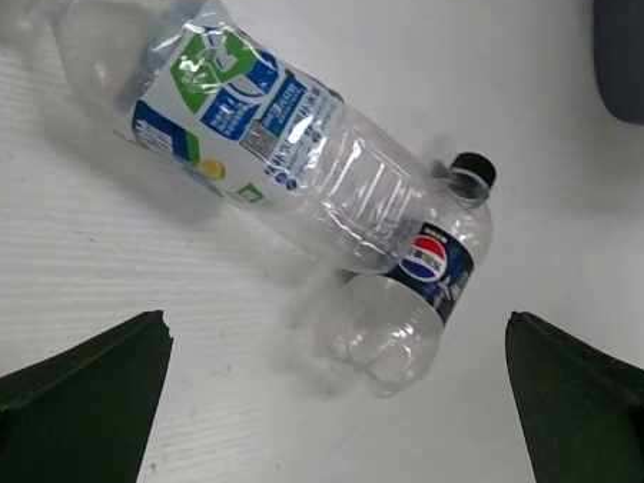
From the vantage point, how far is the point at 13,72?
0.225 metres

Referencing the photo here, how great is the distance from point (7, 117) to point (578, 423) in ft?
0.742

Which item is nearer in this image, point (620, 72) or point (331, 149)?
point (331, 149)

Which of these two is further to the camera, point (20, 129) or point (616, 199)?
point (616, 199)

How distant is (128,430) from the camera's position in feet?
0.409

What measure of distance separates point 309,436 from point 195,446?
6.9cm

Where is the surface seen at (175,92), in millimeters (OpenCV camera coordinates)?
(-50, -51, 197)

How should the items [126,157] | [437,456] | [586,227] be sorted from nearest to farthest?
[126,157], [437,456], [586,227]

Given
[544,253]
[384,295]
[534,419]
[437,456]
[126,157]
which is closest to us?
[534,419]

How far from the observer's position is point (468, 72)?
0.369m

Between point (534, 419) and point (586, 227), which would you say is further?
point (586, 227)

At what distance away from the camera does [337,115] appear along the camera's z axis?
0.768 feet

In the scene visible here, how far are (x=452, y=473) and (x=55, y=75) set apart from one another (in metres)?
0.349

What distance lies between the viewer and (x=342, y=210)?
248 millimetres

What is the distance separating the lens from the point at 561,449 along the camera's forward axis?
0.346ft

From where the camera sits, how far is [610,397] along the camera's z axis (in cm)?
8.5

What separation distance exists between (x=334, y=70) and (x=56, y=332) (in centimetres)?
18.9

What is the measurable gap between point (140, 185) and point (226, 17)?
0.287ft

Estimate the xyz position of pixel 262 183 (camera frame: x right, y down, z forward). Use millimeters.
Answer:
(-23, -23, 223)

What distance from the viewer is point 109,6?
0.192 metres

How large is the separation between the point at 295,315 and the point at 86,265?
110 mm

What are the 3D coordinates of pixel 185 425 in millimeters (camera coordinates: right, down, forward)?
(-67, 90, 276)

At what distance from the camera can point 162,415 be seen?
0.881 ft
